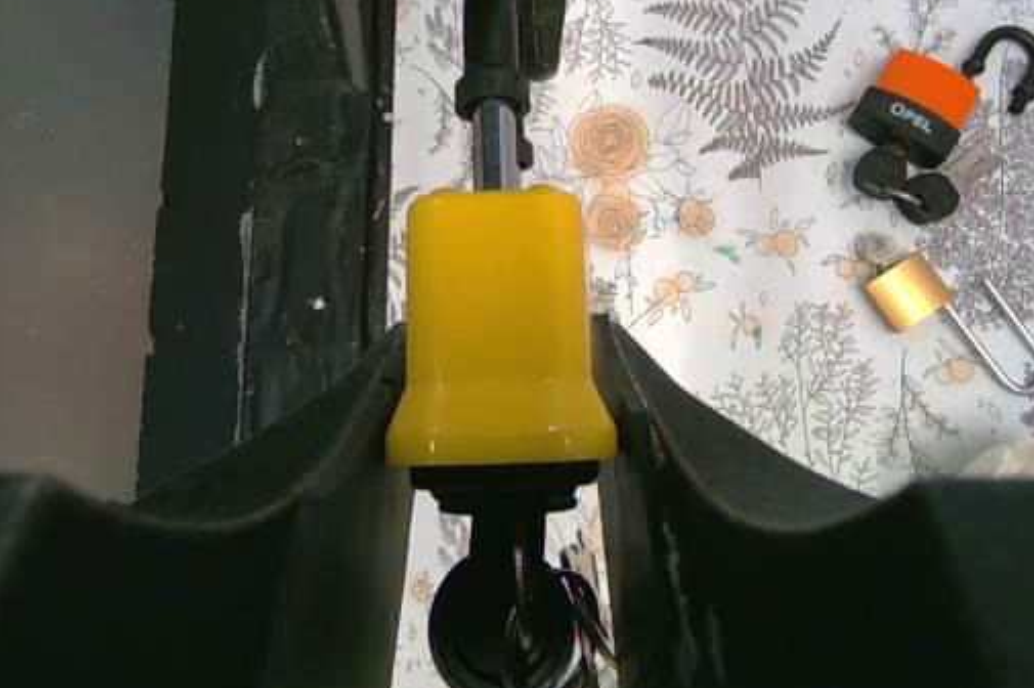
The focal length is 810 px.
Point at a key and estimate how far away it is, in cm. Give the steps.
Pixel: (881, 170)
Edge pixels: (862, 192), (895, 154)
Size in the image = √((895 − 862)² + (192 − 154)²) = 50 px
Physical size ≈ 2.3 cm
Distance from the camera = focal length × physical size ÷ size in the image = 810 × 2.3 ÷ 50 = 37.3 cm
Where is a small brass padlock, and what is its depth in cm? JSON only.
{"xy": [910, 289], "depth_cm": 35.7}
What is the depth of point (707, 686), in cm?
6.9
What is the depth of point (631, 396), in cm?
10.6
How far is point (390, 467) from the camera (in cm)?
10.3
